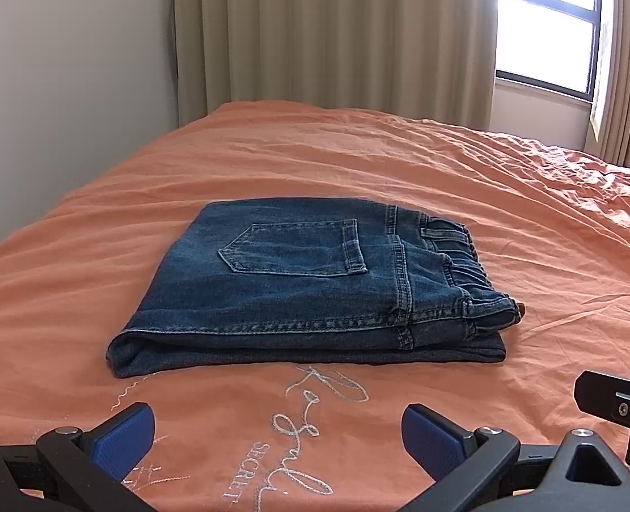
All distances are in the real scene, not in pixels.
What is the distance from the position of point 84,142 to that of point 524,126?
5.957ft

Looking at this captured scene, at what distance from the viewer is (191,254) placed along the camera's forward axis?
15.17 inches

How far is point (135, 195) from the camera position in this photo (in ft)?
1.82

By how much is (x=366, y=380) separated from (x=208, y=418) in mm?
114

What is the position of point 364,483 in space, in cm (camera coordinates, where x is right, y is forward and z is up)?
(3.0, 21.0, -12.6)

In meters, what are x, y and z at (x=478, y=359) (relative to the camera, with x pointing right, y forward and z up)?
(0.136, 0.323, -0.081)

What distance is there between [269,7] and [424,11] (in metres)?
0.64

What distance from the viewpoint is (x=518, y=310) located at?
13.05 inches

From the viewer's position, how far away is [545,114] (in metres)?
1.70

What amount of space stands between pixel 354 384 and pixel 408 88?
1.64 metres

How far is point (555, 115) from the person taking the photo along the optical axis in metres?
1.69

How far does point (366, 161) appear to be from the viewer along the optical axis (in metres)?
0.74

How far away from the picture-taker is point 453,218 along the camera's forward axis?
56.8 cm

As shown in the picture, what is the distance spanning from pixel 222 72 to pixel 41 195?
1.04m

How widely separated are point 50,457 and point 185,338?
0.711 ft

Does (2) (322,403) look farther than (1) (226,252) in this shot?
No

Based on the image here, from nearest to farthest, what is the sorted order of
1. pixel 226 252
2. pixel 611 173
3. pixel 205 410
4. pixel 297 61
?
pixel 205 410, pixel 226 252, pixel 611 173, pixel 297 61

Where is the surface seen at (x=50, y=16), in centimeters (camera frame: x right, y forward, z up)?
(-74.2, 91.3, 74.1)

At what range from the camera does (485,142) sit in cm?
103.5

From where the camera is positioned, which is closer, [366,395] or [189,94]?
[366,395]

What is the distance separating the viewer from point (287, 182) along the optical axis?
60.5 centimetres

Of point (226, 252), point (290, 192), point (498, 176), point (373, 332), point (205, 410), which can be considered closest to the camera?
point (205, 410)

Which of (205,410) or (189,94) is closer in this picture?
(205,410)
